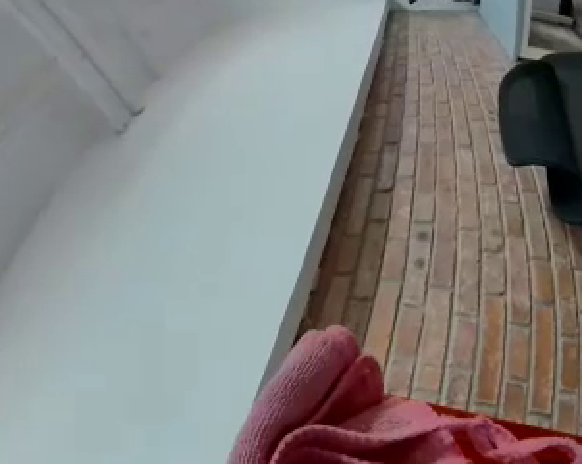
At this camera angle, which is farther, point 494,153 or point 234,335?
point 494,153

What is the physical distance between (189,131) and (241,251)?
0.828 metres

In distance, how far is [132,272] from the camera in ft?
2.507

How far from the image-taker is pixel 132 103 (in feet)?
5.837

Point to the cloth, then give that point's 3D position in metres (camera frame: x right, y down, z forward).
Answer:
(309, 414), at (0.008, 0.065, 0.090)

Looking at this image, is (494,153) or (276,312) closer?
(276,312)

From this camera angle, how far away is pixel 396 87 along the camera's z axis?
134.3 centimetres

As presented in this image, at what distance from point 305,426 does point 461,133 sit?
3.858 feet

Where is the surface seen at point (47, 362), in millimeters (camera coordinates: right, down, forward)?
(-740, 335, 637)

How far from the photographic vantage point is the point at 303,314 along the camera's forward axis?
26.74 inches

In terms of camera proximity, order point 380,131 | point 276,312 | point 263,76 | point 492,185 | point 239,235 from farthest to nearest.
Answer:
point 263,76
point 380,131
point 492,185
point 239,235
point 276,312

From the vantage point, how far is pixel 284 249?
2.135 feet

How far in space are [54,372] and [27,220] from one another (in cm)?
126.6

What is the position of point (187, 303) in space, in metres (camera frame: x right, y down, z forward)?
(-0.234, 0.152, 0.623)

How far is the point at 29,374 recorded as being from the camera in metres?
0.631

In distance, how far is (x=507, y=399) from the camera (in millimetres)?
439

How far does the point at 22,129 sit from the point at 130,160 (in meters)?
0.863

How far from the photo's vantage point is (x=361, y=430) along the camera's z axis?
0.306 ft
